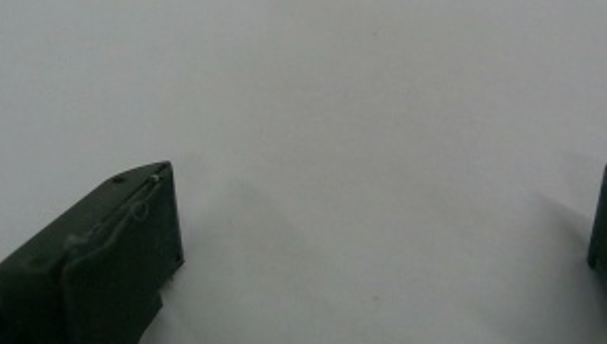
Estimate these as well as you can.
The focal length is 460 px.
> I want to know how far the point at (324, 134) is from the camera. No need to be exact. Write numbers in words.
eleven centimetres
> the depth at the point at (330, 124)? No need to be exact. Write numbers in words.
twelve centimetres
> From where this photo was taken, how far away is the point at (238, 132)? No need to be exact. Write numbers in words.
twelve centimetres
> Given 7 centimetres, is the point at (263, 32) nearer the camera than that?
no
